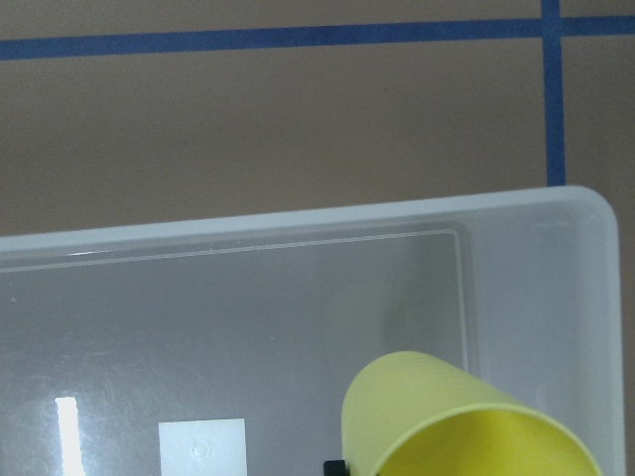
- What is the depth value of the spot at pixel (405, 278)? Answer in a sentence.
- The distance between the lens and the spot at pixel (405, 278) is 9.7 inches.
- Between the spot at pixel (561, 144) and the spot at pixel (148, 358), how far is it? Answer in a sentence.
- In the real scene, the spot at pixel (148, 358) and the spot at pixel (561, 144) are separated by 9.7 inches, point to point.
- What is the distance between the camera and the spot at pixel (101, 121)? Answer in a sentence.
- From where the picture was taken, the spot at pixel (101, 121) is about 9.3 inches away.
- How far is the spot at pixel (518, 73) from where the picture was taken? Answer in a sentence.
- The range from the camera to the spot at pixel (518, 73) is 9.5 inches.
- Find the distance between the spot at pixel (561, 144) and the camera. Answer in a sentence.
- The distance between the lens and the spot at pixel (561, 144) is 9.6 inches.
- I want to know how far the spot at pixel (405, 278) is from the spot at pixel (101, 121). Answer in a sentence.
- The segment joining the spot at pixel (405, 278) and the spot at pixel (101, 121) has a length of 7.0 inches.
- Give an estimate of the distance between the spot at pixel (136, 147) and the spot at pixel (462, 274). Answer in a sentence.
- The distance from the spot at pixel (136, 147) to the spot at pixel (462, 274) is 7.2 inches.
